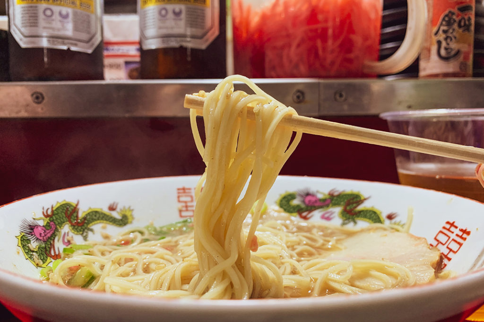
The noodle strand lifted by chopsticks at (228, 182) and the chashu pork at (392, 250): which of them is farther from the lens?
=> For the noodle strand lifted by chopsticks at (228, 182) versus the chashu pork at (392, 250), the deeper object is the chashu pork.
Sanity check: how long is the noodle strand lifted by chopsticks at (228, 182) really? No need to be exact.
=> Measured along its longest side, the noodle strand lifted by chopsticks at (228, 182) is about 79 mm.
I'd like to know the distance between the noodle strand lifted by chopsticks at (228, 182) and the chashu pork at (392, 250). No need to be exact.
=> The distance of the noodle strand lifted by chopsticks at (228, 182) from the chashu pork at (392, 250) is about 90 mm.
